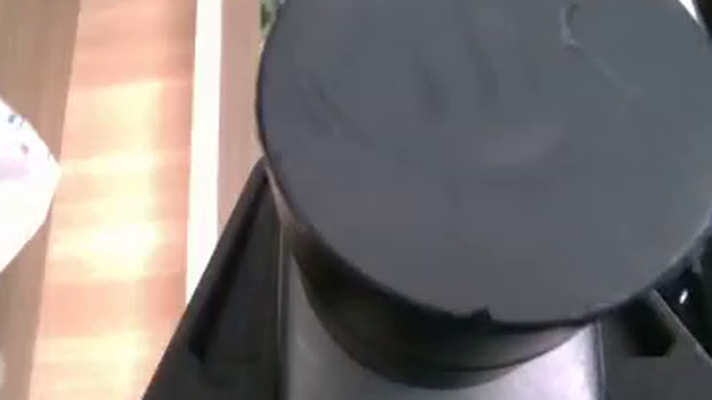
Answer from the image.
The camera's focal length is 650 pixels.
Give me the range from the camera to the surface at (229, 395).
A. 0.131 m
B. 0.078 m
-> B. 0.078 m
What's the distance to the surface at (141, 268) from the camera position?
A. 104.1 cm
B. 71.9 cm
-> B. 71.9 cm
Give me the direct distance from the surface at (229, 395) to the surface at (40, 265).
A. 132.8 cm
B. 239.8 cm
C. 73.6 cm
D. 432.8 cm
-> C. 73.6 cm
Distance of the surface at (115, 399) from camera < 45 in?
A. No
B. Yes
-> B. Yes
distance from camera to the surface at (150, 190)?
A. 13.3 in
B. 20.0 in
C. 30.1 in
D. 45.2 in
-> C. 30.1 in
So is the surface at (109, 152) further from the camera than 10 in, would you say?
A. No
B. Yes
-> B. Yes
